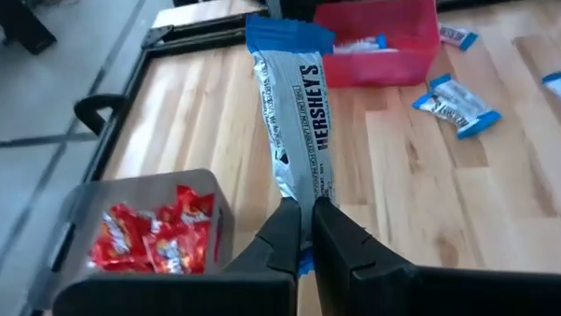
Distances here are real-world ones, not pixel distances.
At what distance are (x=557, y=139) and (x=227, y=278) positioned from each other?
17.97 inches

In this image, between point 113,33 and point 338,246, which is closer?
point 338,246

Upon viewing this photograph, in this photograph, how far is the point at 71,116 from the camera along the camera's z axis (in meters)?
2.040

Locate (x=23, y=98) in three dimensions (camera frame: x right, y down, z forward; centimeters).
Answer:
(-199.3, -46.0, 230.9)

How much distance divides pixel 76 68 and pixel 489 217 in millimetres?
2893

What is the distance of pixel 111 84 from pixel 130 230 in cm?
219.7

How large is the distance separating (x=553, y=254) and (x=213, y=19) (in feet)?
2.137

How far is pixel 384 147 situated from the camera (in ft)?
1.298

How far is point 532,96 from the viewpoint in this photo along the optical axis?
389mm

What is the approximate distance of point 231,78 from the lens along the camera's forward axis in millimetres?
540

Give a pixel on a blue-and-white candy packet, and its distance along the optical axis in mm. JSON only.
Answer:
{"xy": [294, 112], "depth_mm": 103}

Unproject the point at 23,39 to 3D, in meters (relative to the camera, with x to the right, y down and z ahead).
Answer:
(-2.210, -1.017, 2.567)

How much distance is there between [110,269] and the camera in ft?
1.031

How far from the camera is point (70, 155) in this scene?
5.957 feet

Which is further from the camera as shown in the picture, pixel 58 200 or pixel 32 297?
pixel 58 200

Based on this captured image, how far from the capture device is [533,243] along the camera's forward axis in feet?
0.979

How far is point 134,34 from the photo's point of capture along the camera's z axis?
2.493 m

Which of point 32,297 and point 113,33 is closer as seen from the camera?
point 32,297
